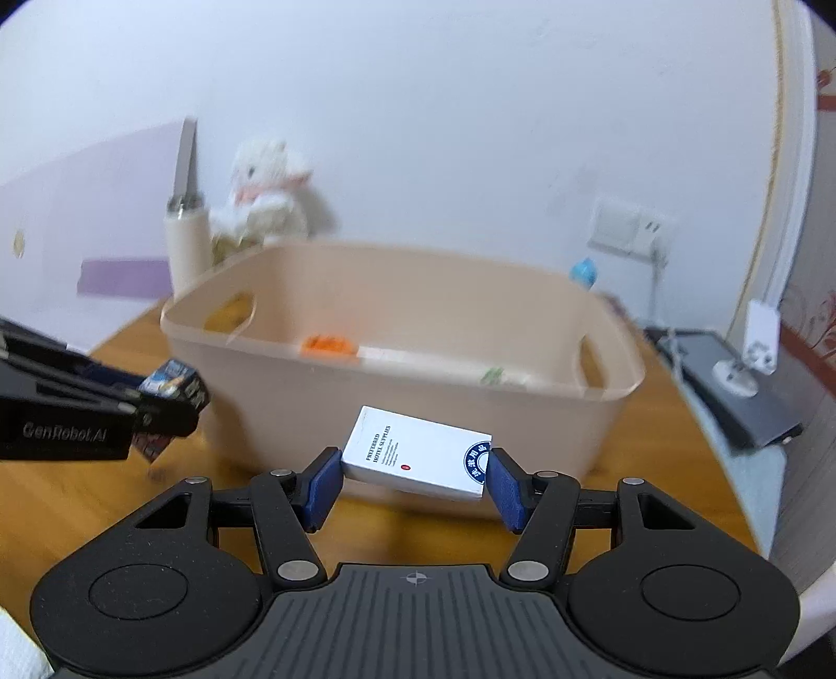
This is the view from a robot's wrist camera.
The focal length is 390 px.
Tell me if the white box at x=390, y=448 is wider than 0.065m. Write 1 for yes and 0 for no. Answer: 0
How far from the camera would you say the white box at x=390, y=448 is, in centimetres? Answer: 13.1cm
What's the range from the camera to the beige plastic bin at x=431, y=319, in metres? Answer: 0.377m
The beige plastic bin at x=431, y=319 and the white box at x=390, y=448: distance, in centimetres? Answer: 25.8cm
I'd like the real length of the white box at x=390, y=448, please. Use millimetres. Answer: 48mm
